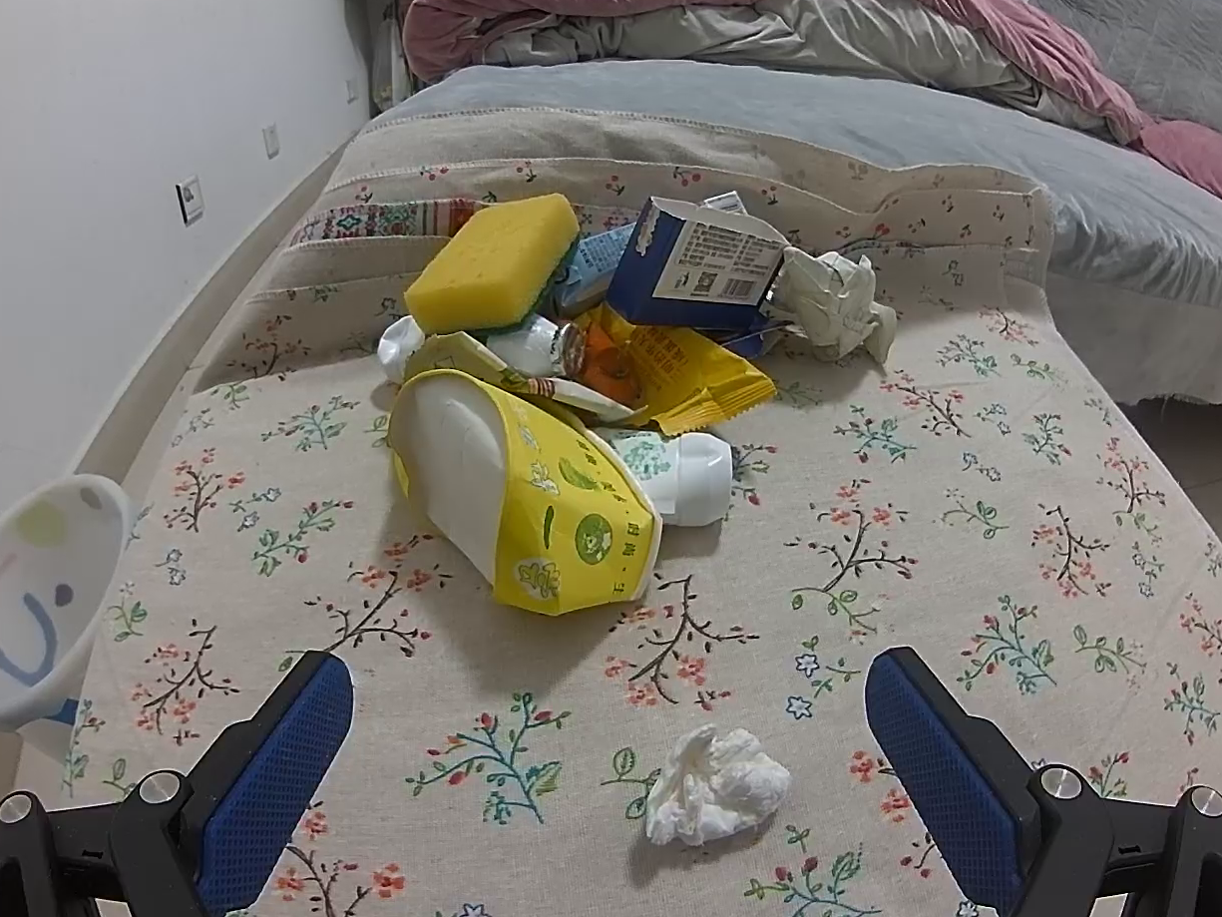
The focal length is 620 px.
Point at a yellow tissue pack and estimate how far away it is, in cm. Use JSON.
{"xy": [694, 383], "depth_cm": 28.2}
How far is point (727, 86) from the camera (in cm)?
62.9
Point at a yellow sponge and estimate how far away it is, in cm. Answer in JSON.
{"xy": [489, 274], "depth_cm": 26.0}
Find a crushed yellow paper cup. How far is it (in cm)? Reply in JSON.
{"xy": [517, 482], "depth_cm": 18.6}
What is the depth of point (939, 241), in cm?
38.2
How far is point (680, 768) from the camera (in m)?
0.170
